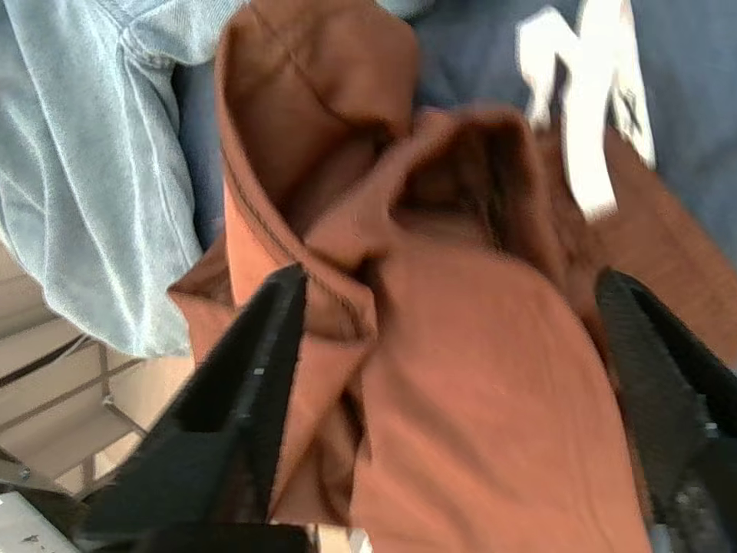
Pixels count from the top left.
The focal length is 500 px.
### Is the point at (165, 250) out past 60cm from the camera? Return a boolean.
false

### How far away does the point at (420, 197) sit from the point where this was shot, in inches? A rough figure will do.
Somewhere near 7in.

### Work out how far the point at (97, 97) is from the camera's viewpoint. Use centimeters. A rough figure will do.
Depth: 30cm.

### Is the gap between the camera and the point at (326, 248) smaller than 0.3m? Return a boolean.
true

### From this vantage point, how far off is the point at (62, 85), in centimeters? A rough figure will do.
I'd say 30cm.

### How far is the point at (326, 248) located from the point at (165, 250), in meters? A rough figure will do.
They're about 0.19m apart.

